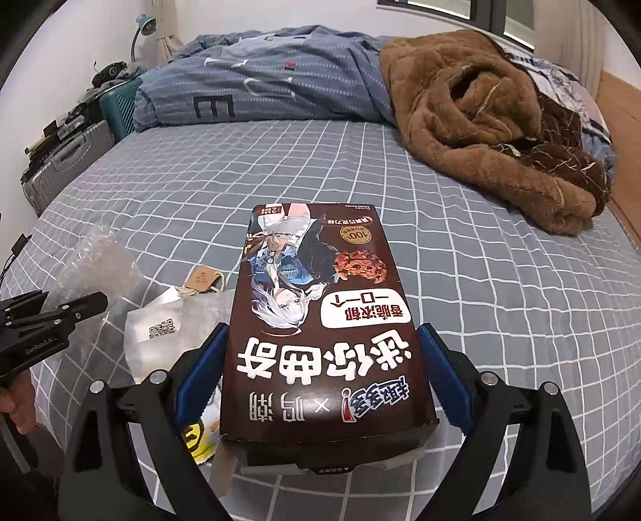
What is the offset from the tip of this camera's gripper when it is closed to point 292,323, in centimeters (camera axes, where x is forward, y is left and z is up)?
(-2.2, 1.6, 0.9)

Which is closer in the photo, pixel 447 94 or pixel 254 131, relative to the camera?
pixel 447 94

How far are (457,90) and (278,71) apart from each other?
467 mm

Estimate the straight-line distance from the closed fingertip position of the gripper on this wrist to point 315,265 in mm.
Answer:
35

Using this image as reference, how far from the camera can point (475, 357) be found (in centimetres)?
19.1

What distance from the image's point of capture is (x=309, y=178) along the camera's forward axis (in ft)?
1.295

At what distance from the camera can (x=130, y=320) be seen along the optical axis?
170 mm

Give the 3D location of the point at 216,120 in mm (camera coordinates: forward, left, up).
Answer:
(636, 350, 445)

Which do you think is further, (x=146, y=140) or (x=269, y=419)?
(x=146, y=140)

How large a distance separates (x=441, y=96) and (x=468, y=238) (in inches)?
13.95

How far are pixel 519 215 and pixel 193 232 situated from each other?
53.6cm

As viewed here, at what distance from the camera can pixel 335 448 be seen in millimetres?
73

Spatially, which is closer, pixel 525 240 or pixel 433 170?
pixel 525 240

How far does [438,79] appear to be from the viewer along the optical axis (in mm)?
424

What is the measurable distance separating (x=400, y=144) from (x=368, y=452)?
59.5 cm

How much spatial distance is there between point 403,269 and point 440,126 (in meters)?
0.372

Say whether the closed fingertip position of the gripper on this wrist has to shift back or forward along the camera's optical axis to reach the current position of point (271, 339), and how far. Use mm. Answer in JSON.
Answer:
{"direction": "back", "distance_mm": 28}

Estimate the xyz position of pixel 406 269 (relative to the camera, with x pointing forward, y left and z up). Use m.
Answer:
(0.260, -0.087, -0.009)

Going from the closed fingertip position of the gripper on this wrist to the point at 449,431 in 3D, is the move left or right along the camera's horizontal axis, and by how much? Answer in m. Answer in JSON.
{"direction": "right", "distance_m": 0.100}

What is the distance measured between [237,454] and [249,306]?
0.070m

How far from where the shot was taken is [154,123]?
67.3cm

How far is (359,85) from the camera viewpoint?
530 millimetres

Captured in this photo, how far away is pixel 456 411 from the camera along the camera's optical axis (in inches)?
2.51

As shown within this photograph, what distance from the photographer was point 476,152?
378 mm

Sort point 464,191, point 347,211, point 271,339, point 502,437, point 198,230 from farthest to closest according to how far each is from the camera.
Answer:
point 464,191, point 198,230, point 347,211, point 271,339, point 502,437

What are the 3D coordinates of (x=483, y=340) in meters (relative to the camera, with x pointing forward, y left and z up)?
(0.202, -0.157, -0.079)

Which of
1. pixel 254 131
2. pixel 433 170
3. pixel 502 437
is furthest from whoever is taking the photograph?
pixel 254 131
